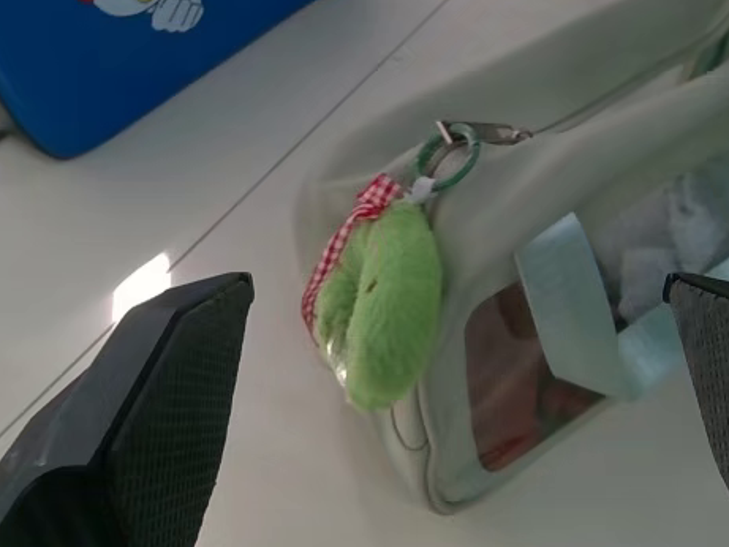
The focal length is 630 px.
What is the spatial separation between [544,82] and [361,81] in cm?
26.4

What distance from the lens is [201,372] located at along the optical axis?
0.082 m

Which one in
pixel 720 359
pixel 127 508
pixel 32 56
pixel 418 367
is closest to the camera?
pixel 127 508

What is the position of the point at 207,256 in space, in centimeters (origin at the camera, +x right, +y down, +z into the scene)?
(-9.3, -1.0, 37.9)

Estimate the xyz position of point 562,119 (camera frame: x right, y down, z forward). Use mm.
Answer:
(76, -60, 235)

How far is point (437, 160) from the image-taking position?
0.619 ft

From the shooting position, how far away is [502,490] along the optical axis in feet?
0.868

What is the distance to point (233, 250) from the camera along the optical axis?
0.380 m

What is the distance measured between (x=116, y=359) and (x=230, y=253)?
0.312m

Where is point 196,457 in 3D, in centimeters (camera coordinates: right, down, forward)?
(-2.1, 2.3, 8.0)

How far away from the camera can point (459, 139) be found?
191 millimetres

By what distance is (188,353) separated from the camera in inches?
3.06

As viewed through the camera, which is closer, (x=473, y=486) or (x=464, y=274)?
(x=464, y=274)

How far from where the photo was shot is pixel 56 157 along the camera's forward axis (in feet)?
1.452

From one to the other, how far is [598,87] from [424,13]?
12.99 inches

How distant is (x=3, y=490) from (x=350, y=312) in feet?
0.412

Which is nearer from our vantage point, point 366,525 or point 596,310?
point 596,310

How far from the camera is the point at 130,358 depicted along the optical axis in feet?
0.235

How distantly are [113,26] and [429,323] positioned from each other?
1.186 feet

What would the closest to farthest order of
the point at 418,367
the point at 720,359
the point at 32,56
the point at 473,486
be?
the point at 720,359
the point at 418,367
the point at 473,486
the point at 32,56

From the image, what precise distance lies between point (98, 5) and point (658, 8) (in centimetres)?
34.1

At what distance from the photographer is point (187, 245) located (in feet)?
1.270

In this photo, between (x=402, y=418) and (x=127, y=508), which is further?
(x=402, y=418)
